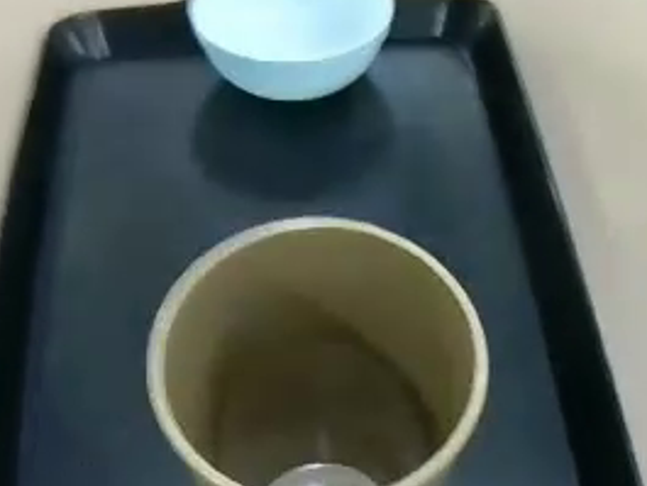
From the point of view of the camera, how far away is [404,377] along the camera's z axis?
0.295 m

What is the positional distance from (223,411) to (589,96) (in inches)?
13.73

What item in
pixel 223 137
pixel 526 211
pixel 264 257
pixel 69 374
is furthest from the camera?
pixel 223 137

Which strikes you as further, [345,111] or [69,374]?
[345,111]

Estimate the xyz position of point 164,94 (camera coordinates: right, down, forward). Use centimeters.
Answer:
(-9.7, -9.1, 53.2)

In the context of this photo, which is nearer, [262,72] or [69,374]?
[69,374]

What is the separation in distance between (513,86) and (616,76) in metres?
0.097

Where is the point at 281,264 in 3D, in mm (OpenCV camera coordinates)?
(-12, 6, 261)

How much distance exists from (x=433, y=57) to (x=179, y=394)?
1.191 ft

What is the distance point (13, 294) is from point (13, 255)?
0.021 m

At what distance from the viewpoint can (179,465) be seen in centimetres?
38.1

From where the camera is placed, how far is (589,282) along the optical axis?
0.447 metres

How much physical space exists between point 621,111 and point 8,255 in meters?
0.368

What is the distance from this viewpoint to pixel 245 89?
19.65 inches

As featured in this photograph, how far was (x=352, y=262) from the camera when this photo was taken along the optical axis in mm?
262

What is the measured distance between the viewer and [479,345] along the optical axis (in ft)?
0.753

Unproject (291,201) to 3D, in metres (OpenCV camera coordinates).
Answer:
(-0.017, -0.022, 0.476)

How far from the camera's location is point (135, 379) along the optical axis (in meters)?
0.408

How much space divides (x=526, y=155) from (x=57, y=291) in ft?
0.848

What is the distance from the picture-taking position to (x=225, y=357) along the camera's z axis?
27.8 centimetres

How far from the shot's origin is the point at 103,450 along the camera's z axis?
38.5 centimetres

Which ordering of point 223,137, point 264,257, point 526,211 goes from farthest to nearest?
point 223,137 > point 526,211 > point 264,257

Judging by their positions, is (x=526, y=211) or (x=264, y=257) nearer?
(x=264, y=257)
